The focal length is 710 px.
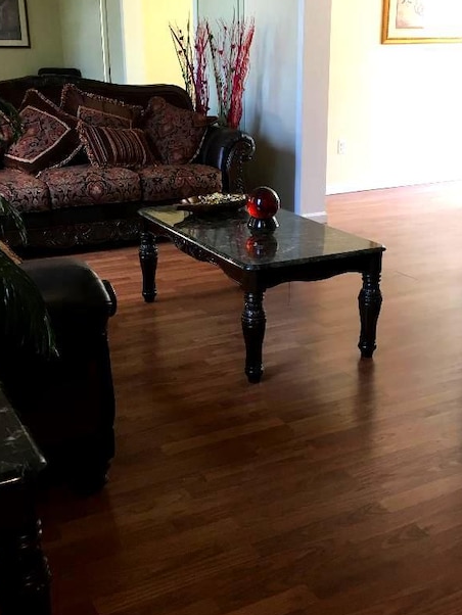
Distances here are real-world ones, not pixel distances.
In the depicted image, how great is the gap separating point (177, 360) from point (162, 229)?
2.34 feet

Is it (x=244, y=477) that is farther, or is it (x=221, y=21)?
(x=221, y=21)

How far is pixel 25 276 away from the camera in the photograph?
4.14ft

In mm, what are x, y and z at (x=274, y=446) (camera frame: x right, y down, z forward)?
(143, 459, 2378)

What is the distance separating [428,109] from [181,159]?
117 inches

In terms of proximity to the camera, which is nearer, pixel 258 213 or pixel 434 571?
pixel 434 571

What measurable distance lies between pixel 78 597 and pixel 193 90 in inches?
188

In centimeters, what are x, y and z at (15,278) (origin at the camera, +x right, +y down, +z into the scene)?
(-37, -5, 123)

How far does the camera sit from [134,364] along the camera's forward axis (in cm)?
301

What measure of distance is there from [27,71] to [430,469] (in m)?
4.54

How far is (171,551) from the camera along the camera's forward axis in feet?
6.20

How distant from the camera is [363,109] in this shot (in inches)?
253

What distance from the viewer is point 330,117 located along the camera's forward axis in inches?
247

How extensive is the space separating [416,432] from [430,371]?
20.9 inches

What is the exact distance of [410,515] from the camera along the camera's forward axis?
6.65 ft

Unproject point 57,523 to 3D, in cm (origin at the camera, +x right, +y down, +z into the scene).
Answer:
(-48, 60, 200)

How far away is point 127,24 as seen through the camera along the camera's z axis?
575 centimetres

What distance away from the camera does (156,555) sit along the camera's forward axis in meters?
1.88

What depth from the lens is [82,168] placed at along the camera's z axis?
4.66 metres

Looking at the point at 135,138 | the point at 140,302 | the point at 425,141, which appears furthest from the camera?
the point at 425,141

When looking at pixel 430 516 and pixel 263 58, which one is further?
pixel 263 58

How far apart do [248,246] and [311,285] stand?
1.24 m

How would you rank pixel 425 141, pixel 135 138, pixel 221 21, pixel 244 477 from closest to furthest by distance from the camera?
pixel 244 477 < pixel 135 138 < pixel 221 21 < pixel 425 141
